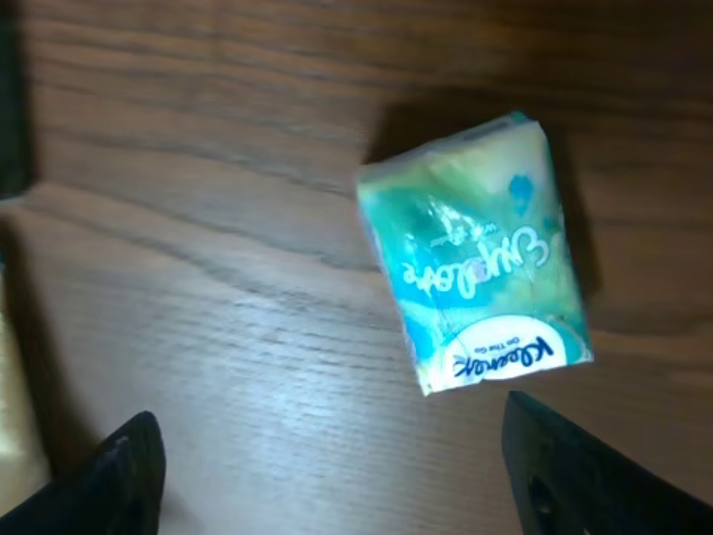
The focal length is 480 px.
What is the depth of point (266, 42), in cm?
15.4
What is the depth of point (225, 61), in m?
0.158
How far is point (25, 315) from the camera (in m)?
0.206
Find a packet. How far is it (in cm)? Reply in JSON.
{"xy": [461, 205], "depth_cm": 13.0}
